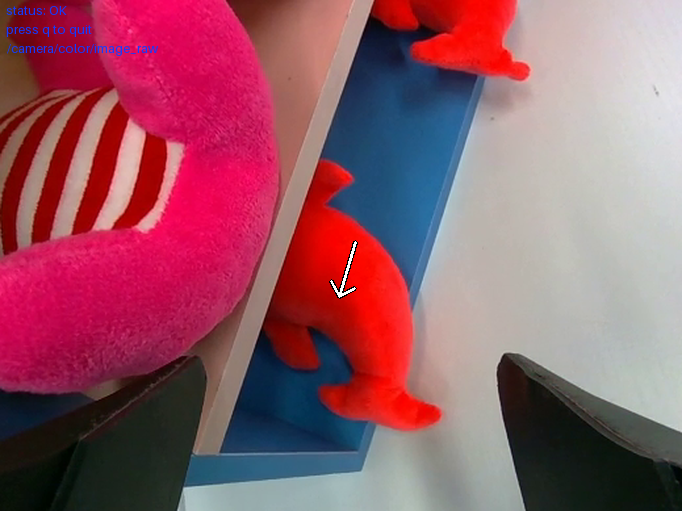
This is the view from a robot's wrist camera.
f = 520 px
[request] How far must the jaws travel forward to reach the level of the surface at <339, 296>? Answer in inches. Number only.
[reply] 3.4
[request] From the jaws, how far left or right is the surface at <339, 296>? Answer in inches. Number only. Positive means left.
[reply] 0.2
